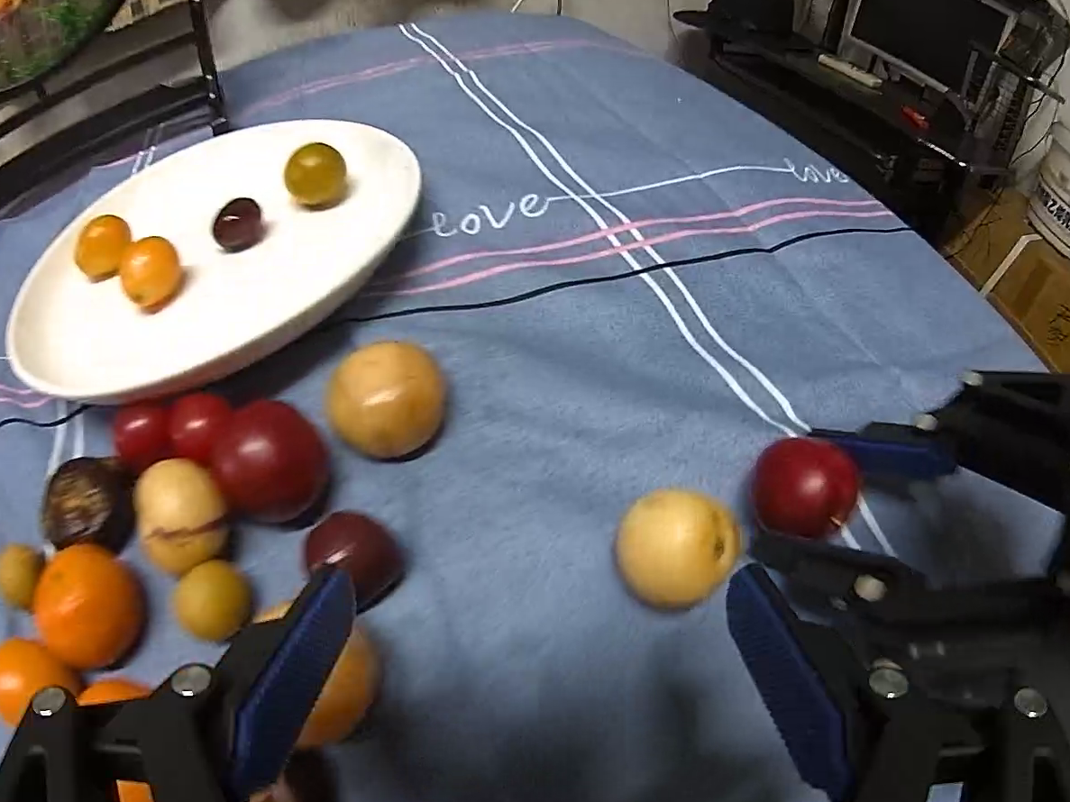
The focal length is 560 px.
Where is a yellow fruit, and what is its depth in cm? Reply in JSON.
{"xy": [681, 541], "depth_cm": 15.0}
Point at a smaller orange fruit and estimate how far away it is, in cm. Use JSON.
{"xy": [150, 268], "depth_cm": 22.0}
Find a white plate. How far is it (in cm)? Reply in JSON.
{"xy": [79, 341], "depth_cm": 22.3}
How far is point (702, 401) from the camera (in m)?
0.22
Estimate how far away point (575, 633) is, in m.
0.16
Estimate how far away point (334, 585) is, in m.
0.10
